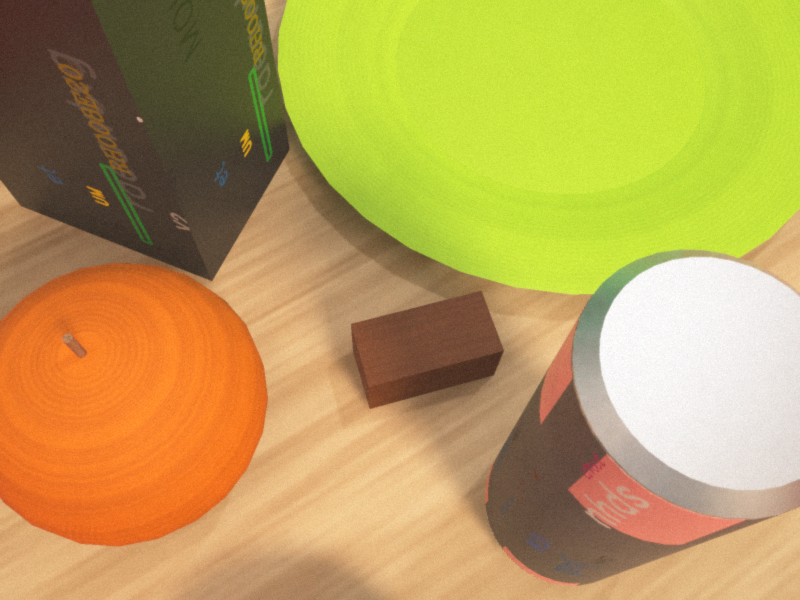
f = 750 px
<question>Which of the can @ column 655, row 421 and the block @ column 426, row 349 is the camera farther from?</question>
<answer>the block</answer>
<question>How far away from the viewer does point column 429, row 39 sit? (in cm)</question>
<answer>34.2 cm</answer>
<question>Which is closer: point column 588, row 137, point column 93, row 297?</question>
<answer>point column 93, row 297</answer>
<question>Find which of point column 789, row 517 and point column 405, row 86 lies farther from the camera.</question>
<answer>point column 405, row 86</answer>
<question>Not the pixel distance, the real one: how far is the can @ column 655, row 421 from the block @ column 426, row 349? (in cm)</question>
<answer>12.8 cm</answer>
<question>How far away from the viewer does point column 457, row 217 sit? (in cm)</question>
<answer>29.2 cm</answer>
